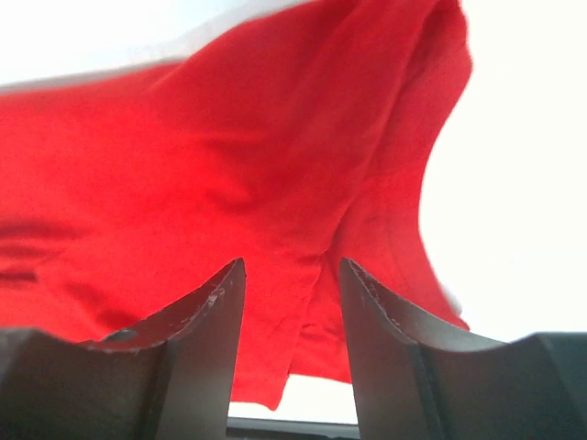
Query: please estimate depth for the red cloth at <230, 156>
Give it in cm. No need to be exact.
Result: 18 centimeters
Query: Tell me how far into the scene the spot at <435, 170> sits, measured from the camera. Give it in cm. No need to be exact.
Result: 17 centimeters
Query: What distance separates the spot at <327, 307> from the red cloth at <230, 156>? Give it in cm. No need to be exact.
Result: 11 centimeters
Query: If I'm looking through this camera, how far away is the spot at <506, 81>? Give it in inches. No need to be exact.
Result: 6 inches
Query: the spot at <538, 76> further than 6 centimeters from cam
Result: yes
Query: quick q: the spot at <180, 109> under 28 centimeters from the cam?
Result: yes
